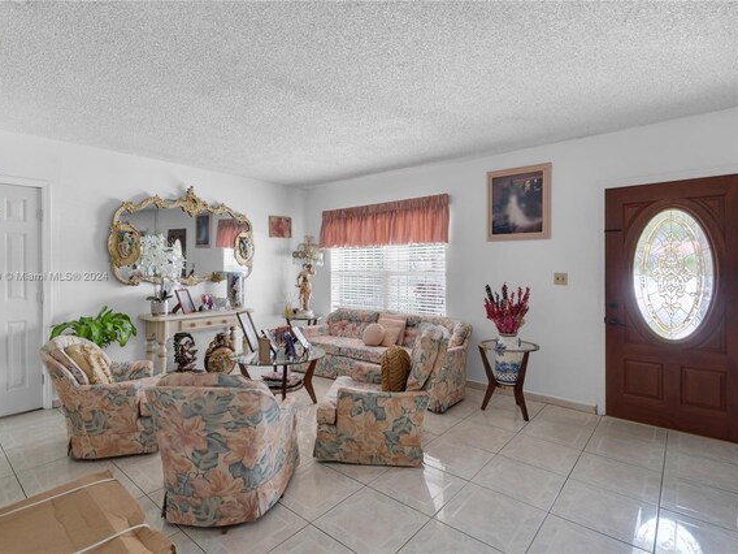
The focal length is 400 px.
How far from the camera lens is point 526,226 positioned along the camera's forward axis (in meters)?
4.19

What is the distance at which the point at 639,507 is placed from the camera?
7.65 ft

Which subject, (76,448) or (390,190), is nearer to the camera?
(76,448)

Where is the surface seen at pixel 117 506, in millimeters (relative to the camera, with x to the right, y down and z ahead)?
(-637, 581, 985)

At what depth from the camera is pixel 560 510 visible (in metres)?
2.30

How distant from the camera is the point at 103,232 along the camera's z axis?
416 centimetres

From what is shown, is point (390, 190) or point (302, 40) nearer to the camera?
point (302, 40)

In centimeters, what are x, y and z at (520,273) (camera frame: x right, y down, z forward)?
(159, -3, 424)

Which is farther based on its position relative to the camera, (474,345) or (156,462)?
(474,345)

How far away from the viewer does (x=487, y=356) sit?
4.26 metres

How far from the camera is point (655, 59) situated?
2415mm

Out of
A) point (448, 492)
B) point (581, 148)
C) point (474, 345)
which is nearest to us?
point (448, 492)

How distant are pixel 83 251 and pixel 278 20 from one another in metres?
3.39

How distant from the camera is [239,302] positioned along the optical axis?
5211mm

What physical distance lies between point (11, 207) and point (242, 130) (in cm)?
227

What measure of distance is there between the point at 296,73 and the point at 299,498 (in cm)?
262

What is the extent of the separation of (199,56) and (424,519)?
294cm

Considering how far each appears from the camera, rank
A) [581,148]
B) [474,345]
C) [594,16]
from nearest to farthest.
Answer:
[594,16] < [581,148] < [474,345]

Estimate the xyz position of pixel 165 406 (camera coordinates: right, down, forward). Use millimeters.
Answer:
(-1006, 639, 1929)

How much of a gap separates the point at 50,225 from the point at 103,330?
1.15 meters

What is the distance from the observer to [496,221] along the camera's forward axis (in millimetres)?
4389

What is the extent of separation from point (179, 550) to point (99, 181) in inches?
147

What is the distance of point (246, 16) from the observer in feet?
6.40
